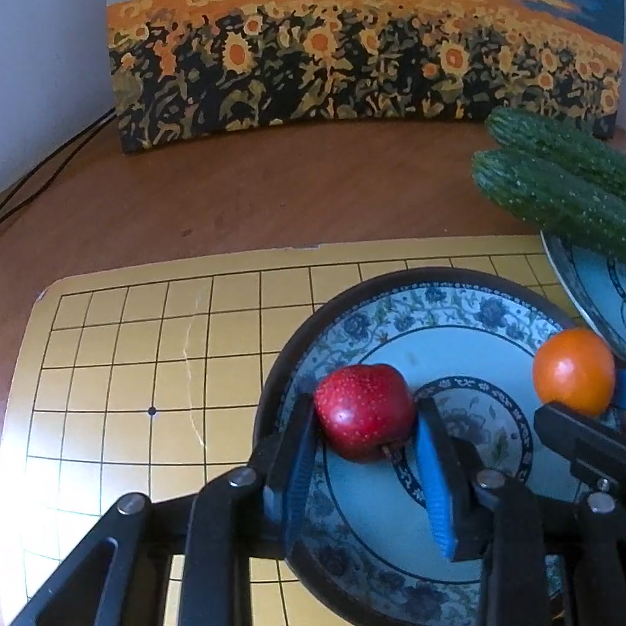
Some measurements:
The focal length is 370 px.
Question: Someone faces the lens and wants the sunflower painting. Starting from the orange at (574,372), which way should they reach, their right or left?
(A) left
(B) right
Answer: B

Question: If the image is given a quarter turn clockwise, would the orange at (574,372) end up above or below the red apple?
(A) below
(B) above
Answer: A

Question: A rangefinder aimed at the sunflower painting accidentally measured the orange at (574,372) instead. Is the resulting reading for the sunflower painting too high or too low?
(A) too high
(B) too low
Answer: B

Question: Relative to the blue patterned plate at (439,300), is steering to the left a move toward or away from it?
(A) away from
(B) toward
Answer: A

Question: Considering only the sunflower painting and the red apple, is the sunflower painting in the background or the foreground?
(A) the foreground
(B) the background
Answer: B

